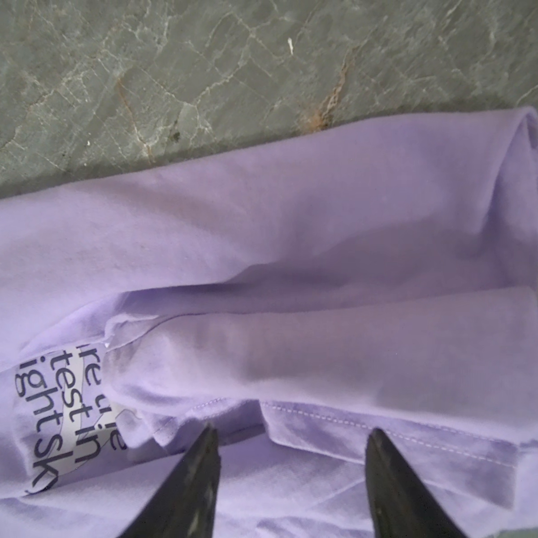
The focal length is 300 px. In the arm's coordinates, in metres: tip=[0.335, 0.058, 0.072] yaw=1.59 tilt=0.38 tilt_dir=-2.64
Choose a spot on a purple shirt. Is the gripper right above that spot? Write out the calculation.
Purple shirt: at (349, 243)
Spot straight below the gripper: (300, 404)
Error right in the picture ≈ 0.018 m
Error up in the picture ≈ 0.056 m
Picture right, in the arm's axes = (cos(yaw), sin(yaw)) = (cos(1.59), sin(1.59)) = (-0.019, 1.000)
Picture up, in the arm's axes = (-sin(yaw), cos(yaw)) = (-1.000, -0.019)
Move = error right × picture right + error up × picture up = 0.018 × (-0.019, 1.000) + 0.056 × (-1.000, -0.019) = (-0.056, 0.017) m
Target = tip + move = (0.335, 0.058) + (-0.056, 0.017) = (0.279, 0.075) m
Distance to move = √((-0.056)² + 0.017²) = 0.059 m
Lined up (within 0.02 m)? 0.059 ≥ 0.02, so no
